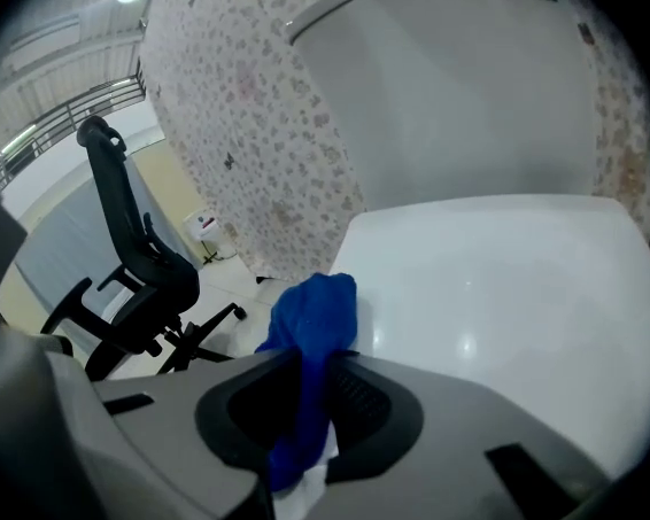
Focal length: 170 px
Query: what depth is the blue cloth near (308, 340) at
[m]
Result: 0.10
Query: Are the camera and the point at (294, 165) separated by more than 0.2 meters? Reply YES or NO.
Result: YES.
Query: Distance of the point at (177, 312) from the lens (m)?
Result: 0.50
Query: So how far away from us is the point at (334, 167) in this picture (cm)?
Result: 45
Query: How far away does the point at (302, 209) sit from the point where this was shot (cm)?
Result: 60
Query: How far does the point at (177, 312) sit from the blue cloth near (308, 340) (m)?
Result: 0.69
